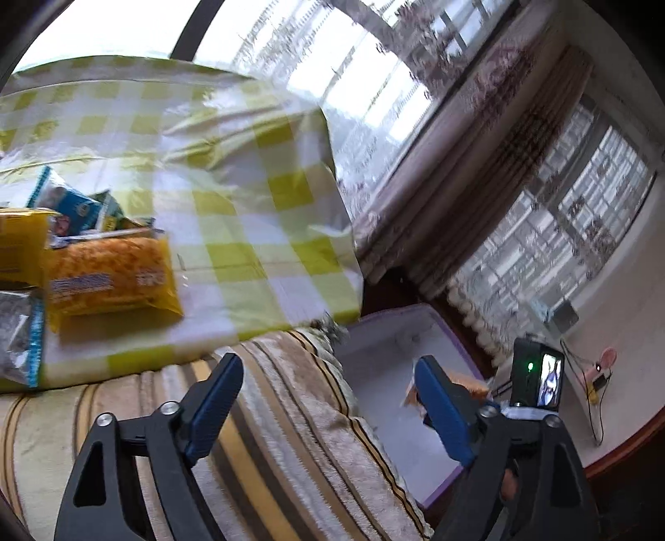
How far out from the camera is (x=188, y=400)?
0.239 ft

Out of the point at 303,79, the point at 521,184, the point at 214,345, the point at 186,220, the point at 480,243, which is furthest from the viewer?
the point at 480,243

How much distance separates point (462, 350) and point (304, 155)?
44.9 centimetres

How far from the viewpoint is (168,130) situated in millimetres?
322

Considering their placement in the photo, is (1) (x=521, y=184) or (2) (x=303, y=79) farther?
(1) (x=521, y=184)

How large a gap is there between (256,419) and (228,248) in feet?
0.632

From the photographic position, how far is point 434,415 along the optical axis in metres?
0.084

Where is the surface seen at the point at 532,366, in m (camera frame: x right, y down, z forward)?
(0.162, 0.063, 0.148)

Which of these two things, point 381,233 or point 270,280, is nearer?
point 270,280

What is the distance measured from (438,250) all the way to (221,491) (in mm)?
1682

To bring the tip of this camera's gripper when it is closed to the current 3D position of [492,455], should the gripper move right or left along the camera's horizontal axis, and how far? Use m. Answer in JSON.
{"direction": "right", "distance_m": 0.046}

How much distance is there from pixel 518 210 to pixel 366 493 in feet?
5.703

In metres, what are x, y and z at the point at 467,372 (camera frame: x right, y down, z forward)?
(0.274, 0.169, 0.433)

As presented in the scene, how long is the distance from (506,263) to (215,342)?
5.684 ft

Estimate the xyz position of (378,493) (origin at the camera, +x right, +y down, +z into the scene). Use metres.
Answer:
(0.030, 0.126, 0.117)

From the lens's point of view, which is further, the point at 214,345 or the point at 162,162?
the point at 162,162

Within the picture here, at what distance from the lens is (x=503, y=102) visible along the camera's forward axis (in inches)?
27.36

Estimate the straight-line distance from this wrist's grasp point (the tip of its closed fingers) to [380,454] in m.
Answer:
0.093

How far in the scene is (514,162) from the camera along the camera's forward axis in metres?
1.067

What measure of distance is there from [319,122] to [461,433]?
422mm

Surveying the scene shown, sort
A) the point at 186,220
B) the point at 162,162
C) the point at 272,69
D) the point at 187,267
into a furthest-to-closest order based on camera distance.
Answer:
the point at 272,69 → the point at 162,162 → the point at 186,220 → the point at 187,267

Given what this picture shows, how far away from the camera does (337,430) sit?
0.143 meters

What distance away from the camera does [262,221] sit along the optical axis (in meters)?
0.325

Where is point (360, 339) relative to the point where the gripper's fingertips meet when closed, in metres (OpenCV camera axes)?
(0.054, 0.053, 0.289)

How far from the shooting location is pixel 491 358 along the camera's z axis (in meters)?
1.556

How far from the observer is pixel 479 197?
4.184 ft

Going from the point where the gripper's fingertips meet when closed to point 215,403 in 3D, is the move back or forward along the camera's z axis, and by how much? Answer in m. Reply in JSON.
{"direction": "back", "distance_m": 0.051}
